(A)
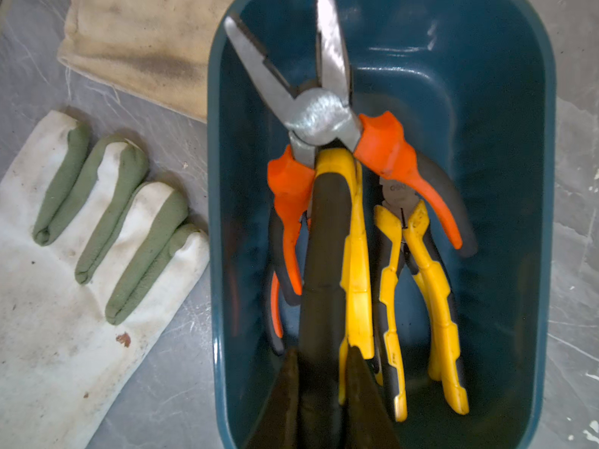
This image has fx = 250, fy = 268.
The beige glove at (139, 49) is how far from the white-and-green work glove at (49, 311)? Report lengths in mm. About 178 mm, straight-line.
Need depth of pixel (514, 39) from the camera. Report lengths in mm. It's 120 mm away.
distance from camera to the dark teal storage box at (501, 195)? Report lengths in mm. I'd say 138 mm.
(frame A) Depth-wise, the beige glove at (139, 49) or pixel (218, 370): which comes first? Pixel (218, 370) is nearer the lens.
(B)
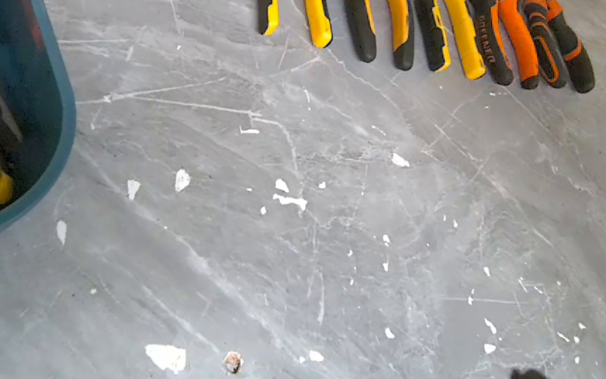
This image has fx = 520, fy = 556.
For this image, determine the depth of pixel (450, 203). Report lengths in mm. Roughly 402 mm.
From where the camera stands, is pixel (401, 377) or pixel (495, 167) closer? Pixel (401, 377) is nearer the lens.
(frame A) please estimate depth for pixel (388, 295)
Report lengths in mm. Close to 147 mm.
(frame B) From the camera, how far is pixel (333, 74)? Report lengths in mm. I'd estimate 385 mm.
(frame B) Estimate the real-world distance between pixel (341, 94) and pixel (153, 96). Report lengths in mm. About 141 mm apart.
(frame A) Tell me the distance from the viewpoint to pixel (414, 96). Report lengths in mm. About 171 mm.
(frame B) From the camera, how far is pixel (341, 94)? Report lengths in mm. It's 383 mm away.
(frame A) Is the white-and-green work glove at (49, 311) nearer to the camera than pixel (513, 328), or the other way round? The nearer one is pixel (513, 328).
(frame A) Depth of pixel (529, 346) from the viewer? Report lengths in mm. The depth is 124 mm.
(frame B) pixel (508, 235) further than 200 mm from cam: yes
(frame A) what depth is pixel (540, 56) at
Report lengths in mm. Somewhere near 113 mm.
